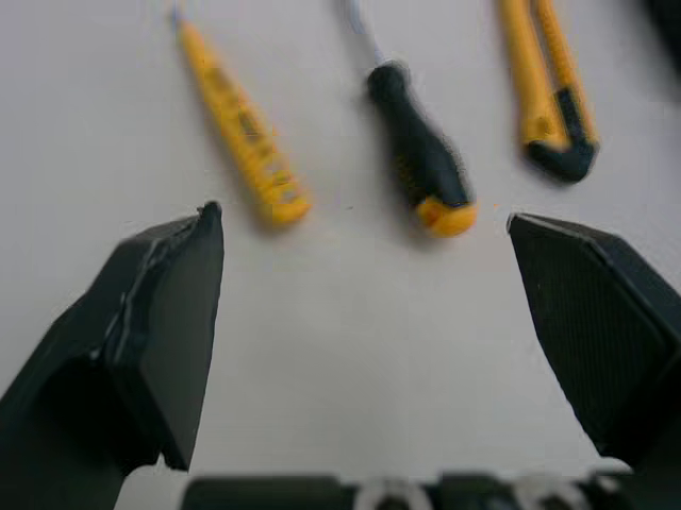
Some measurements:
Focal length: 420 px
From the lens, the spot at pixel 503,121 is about 21.3 cm away.
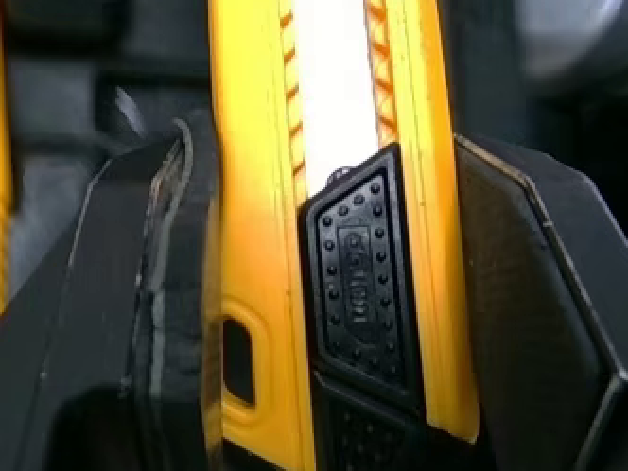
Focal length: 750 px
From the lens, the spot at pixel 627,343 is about 6.2 cm away.
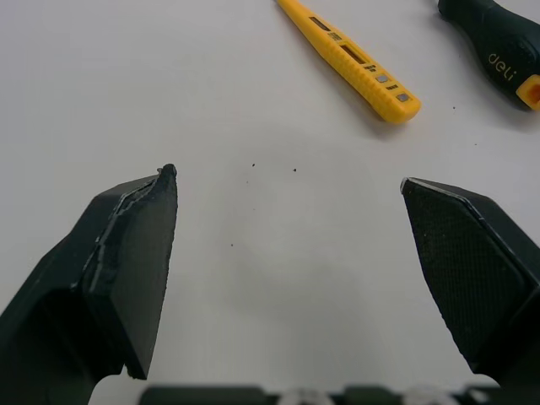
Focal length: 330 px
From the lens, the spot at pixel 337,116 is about 17.9 cm away.
